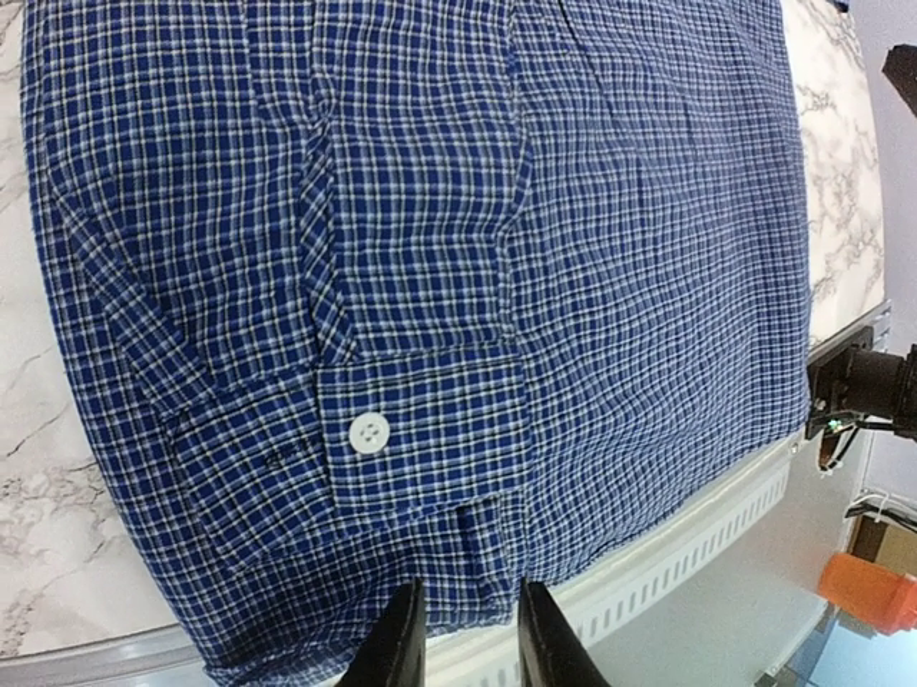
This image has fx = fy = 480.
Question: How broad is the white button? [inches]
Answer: 0.5 in.

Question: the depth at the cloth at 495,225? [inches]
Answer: 5.9 in.

